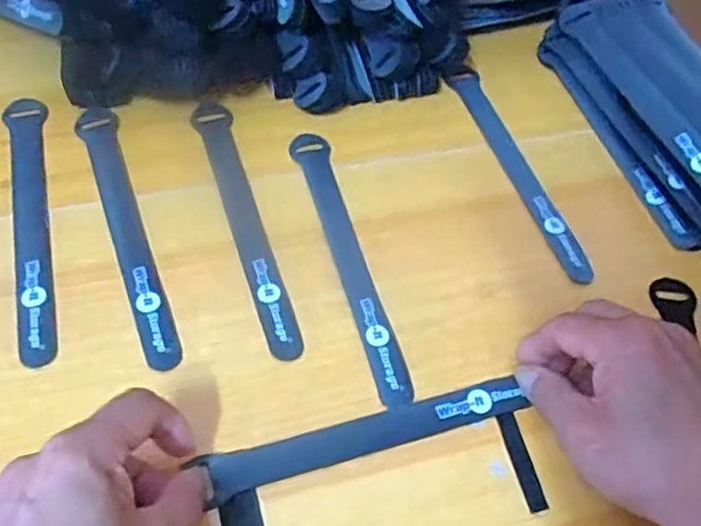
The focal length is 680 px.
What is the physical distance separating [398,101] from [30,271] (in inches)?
10.59

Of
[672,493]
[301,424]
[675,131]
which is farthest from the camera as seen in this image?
[675,131]

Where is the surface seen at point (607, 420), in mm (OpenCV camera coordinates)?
(115, 70, 304)

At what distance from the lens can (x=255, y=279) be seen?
15.78 inches

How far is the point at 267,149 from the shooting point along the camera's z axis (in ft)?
1.490

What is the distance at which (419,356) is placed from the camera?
377 millimetres

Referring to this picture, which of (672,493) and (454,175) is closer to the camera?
(672,493)

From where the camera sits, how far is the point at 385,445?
354 millimetres

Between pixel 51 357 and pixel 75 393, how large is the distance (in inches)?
1.07

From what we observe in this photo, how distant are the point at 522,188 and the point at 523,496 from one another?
20.2 centimetres

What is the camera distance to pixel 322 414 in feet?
1.170

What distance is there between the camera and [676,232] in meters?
0.438

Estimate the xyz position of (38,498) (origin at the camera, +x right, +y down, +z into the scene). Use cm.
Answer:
(-11.4, 8.6, 24.9)

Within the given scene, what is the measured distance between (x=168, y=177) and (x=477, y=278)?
0.678 ft

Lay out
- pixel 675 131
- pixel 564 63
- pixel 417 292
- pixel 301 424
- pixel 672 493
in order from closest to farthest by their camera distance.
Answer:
pixel 672 493 → pixel 301 424 → pixel 417 292 → pixel 675 131 → pixel 564 63

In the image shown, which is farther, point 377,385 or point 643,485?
point 377,385

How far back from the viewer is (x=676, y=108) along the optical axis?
0.445m

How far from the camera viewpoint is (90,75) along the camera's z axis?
0.442 meters

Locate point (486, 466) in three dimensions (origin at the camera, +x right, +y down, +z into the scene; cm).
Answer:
(6.9, 10.3, 34.5)

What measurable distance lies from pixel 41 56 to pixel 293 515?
363 millimetres

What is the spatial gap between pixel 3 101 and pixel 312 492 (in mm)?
335

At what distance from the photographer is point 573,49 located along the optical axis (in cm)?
49.2

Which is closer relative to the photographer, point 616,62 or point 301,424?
point 301,424
